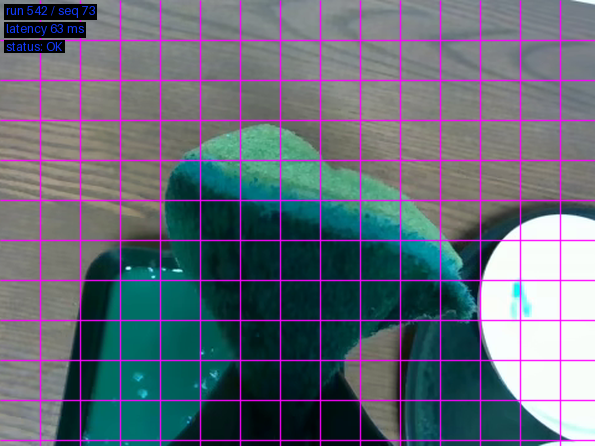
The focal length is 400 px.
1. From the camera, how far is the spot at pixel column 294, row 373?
About 68 mm
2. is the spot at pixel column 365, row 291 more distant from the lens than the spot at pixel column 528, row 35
No
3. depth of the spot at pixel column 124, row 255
About 298 mm
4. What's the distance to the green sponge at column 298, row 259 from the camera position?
About 61 mm
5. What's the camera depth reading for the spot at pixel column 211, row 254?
About 65 mm
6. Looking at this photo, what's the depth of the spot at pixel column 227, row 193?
About 61 mm
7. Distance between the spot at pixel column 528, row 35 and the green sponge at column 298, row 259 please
About 532 mm
